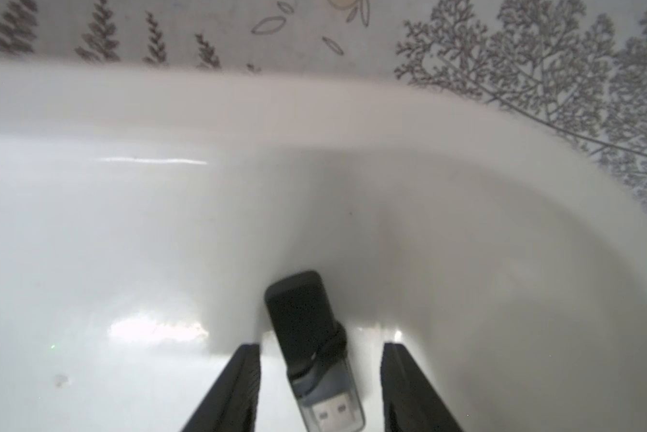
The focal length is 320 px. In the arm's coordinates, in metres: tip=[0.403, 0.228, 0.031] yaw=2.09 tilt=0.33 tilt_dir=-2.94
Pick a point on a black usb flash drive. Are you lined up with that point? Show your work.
Black usb flash drive: at (310, 353)
Going straight down, the gripper lands at: (322, 360)
Error right in the picture: about -0.004 m
Error up in the picture: about 0.002 m
Picture right, in the arm's axes = (cos(yaw), sin(yaw)) = (cos(2.09), sin(2.09)) = (-0.496, 0.868)
Picture up, in the arm's axes = (-sin(yaw), cos(yaw)) = (-0.868, -0.496)
Move = error right * picture right + error up * picture up = -0.004 * (-0.496, 0.868) + 0.002 * (-0.868, -0.496) = (0.000, -0.004) m
Goal = tip + move = (0.403, 0.228) + (0.000, -0.004) = (0.403, 0.224) m
Distance to move = sqrt(0.000^2 + (-0.004)^2) = 0.004 m
Lined up (within 0.02 m)? 0.004 < 0.02, so yes
